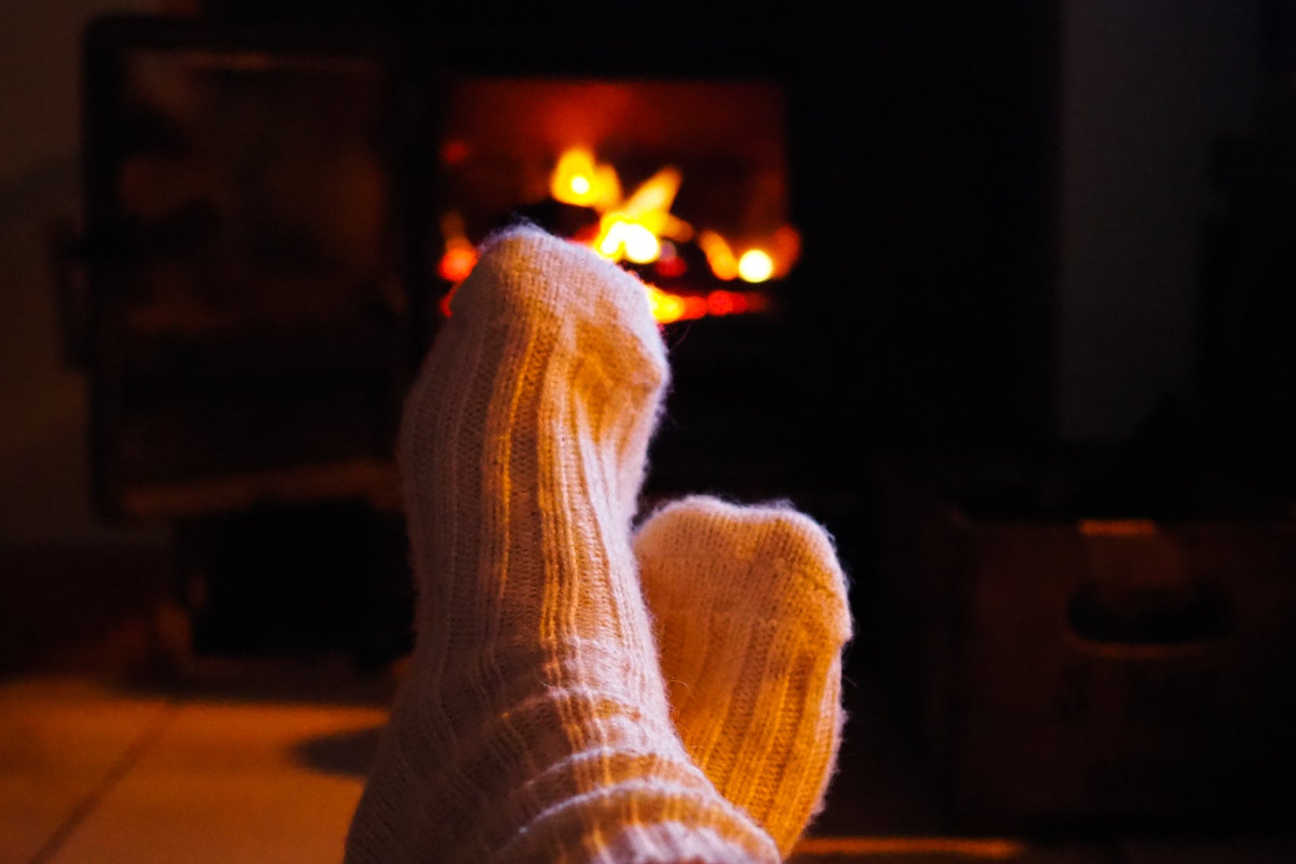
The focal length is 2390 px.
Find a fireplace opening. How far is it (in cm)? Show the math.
Location: (629, 183)
Edges: (440, 140), (795, 228)
Span in the image = sqrt((795 - 440)^2 + (228 - 140)^2) = 366 px
Real span ≈ 34.0 cm
Distance from the camera = focal length * real span / span in the image = 2390 * 34.0 / 366 = 222.0 cm
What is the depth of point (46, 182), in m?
2.069
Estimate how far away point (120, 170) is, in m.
1.925
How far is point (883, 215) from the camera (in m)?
2.169
